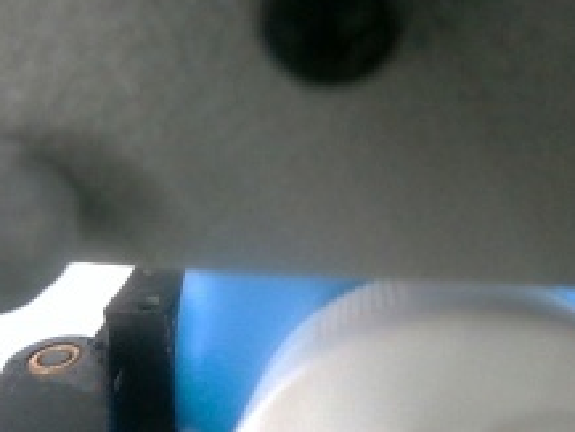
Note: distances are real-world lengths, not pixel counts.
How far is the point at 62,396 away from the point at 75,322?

10.6 in

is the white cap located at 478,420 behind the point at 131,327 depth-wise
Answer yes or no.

no

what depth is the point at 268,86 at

1.8 in

